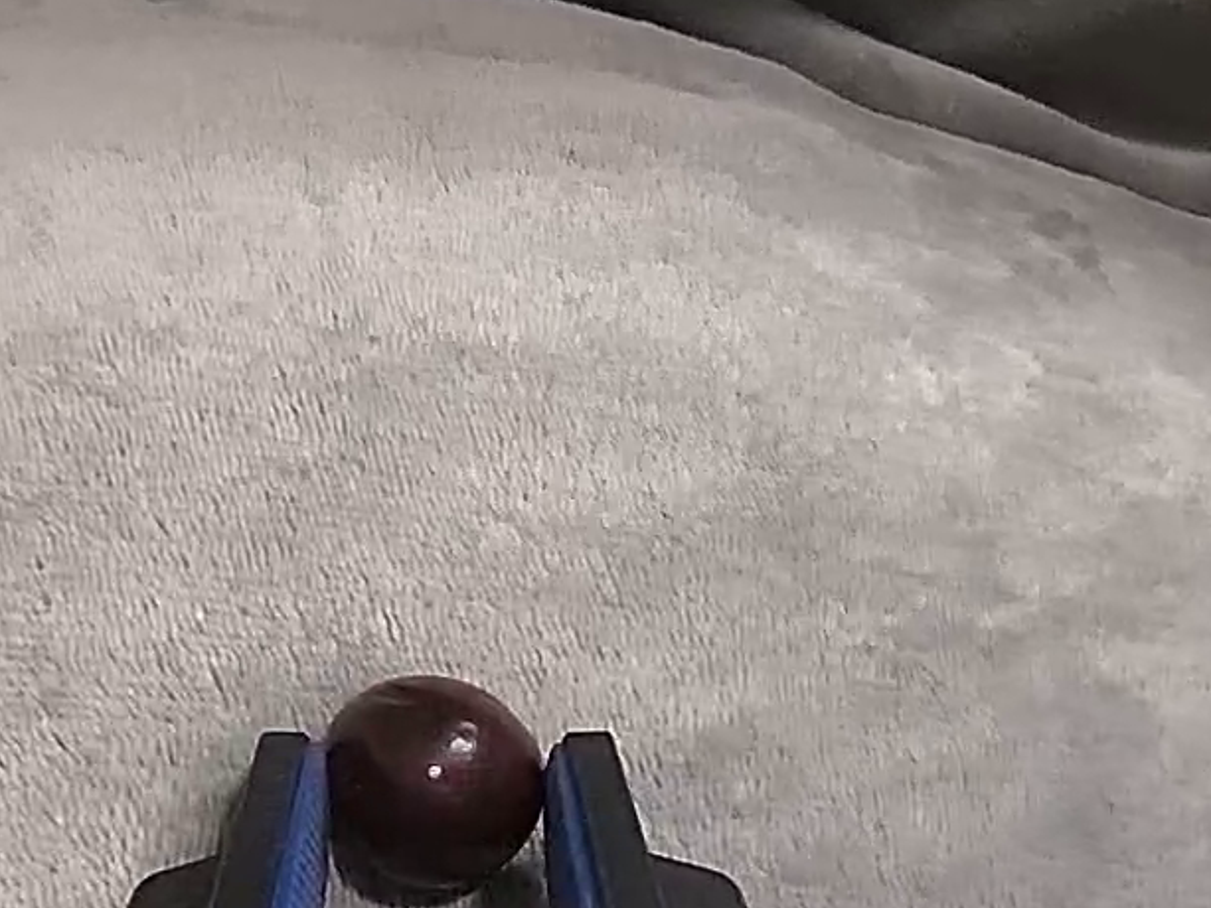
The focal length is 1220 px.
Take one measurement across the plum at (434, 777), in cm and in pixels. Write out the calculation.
Real size ~ 2.4 cm
Edge pixels: (428, 675), (442, 903)
Apparent size = sqrt((442 - 428)**2 + (903 - 675)**2) = 228 px
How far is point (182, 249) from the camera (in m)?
0.168
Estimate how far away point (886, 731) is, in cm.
14.6
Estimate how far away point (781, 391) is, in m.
0.179
